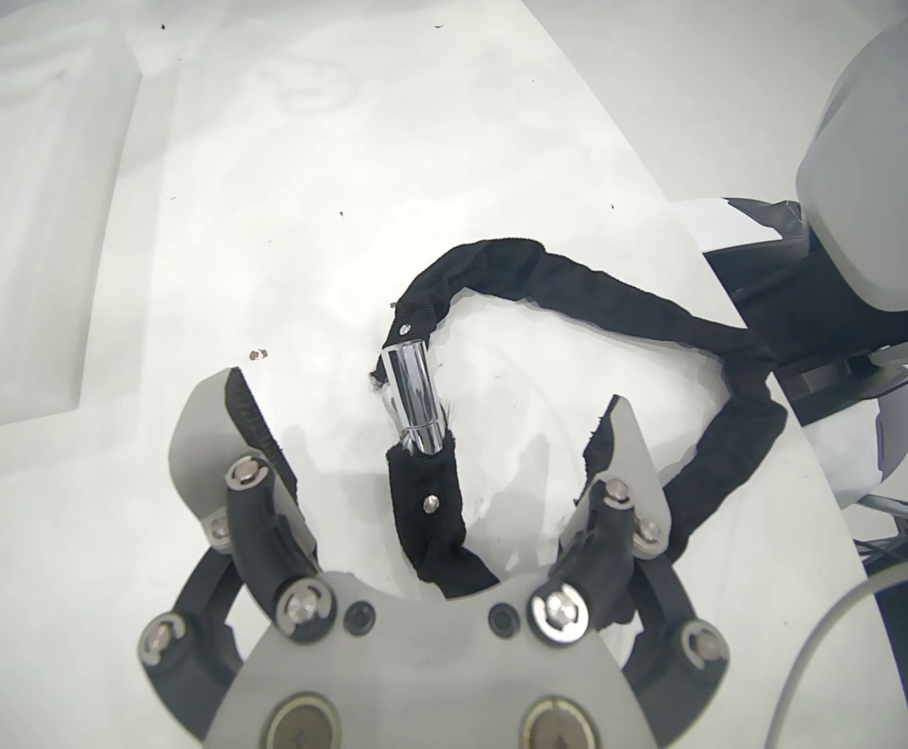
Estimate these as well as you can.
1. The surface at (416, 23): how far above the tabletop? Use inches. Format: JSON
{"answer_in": 0.0}
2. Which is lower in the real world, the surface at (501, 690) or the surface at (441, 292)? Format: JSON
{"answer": "surface at (441, 292)"}
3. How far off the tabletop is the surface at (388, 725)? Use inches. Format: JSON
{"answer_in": 4.2}
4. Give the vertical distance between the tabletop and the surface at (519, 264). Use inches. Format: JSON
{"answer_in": 0.7}
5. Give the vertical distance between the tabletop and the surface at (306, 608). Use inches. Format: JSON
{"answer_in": 3.8}
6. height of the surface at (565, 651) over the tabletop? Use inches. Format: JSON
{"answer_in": 4.0}
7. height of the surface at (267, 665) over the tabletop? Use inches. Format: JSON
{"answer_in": 3.9}
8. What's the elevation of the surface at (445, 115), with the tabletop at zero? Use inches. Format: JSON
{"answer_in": 0.0}
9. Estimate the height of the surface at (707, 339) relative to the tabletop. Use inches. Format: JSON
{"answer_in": 0.7}
